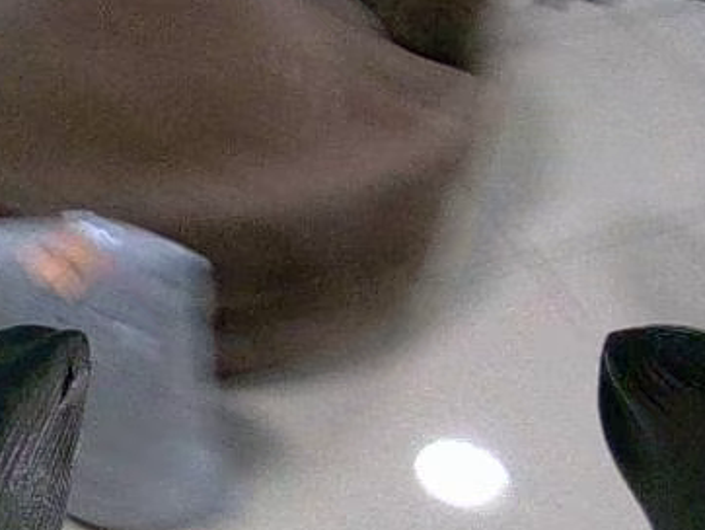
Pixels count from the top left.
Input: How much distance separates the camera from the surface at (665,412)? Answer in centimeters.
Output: 9.1 centimeters
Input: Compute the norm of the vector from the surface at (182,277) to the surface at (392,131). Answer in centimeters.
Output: 30.3 centimeters
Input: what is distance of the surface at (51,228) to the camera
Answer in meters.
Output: 0.669 meters
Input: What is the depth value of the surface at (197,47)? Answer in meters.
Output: 0.844 meters
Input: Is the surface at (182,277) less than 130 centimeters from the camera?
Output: Yes
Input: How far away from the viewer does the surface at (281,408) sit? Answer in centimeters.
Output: 97.6 centimeters
